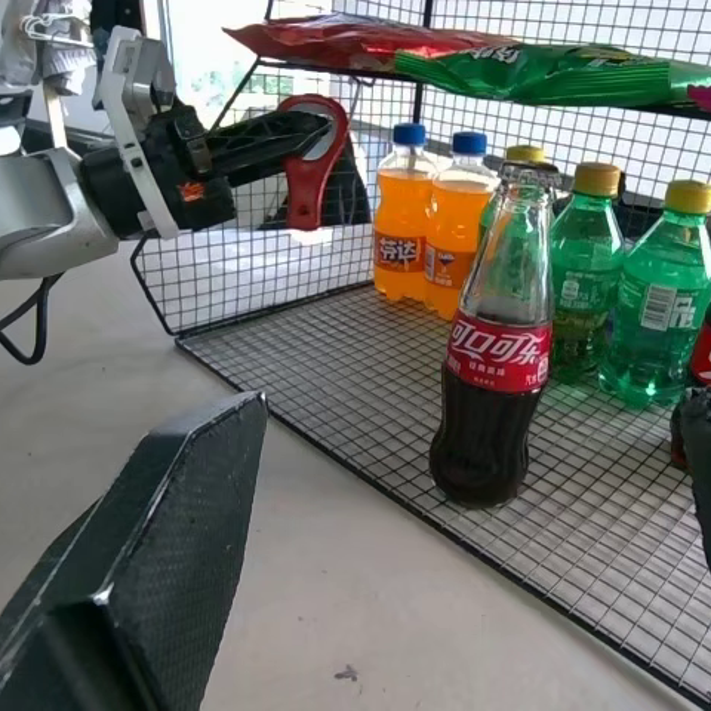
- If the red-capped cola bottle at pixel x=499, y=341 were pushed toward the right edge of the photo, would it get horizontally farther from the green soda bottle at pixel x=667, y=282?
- No.
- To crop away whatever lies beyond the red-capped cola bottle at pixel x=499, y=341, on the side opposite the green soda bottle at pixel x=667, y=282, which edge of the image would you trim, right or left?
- Left.
